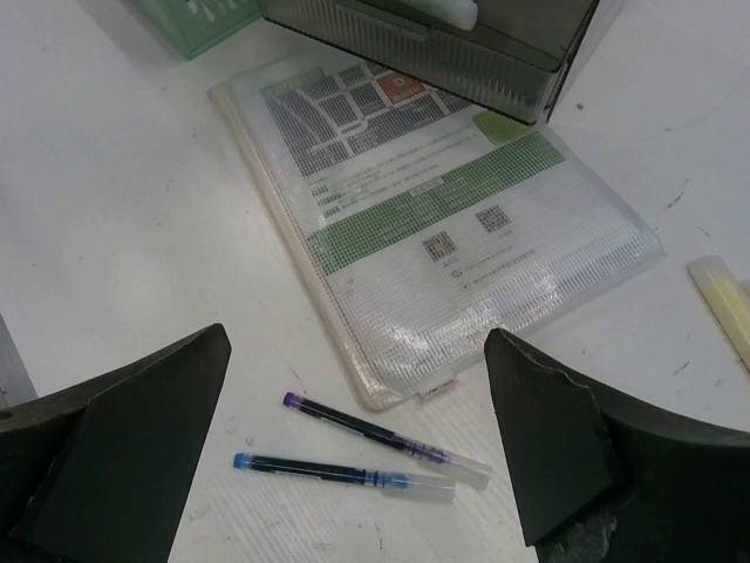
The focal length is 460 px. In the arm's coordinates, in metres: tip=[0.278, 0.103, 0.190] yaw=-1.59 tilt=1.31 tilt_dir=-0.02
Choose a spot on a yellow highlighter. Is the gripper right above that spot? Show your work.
Yellow highlighter: pixel (722, 292)
Where the gripper would land: (370, 417)
Gap right in the picture ≈ 0.250 m
Gap up in the picture ≈ 0.084 m
Picture right, in the arm's axes = (cos(yaw), sin(yaw)) = (cos(-1.59), sin(-1.59)) = (-0.019, -1.000)
Picture up, in the arm's axes = (-sin(yaw), cos(yaw)) = (1.000, -0.019)
Move = gap right × picture right + gap up × picture up = 0.250 × (-0.019, -1.000) + 0.084 × (1.000, -0.019) = (0.079, -0.252) m
Goal = tip + move = (0.278, 0.103) + (0.079, -0.252) = (0.357, -0.149) m
Length of the move = √(0.079² + (-0.252)²) = 0.264 m
Lined up (within 0.02 m)? 0.264 ≥ 0.02, so no
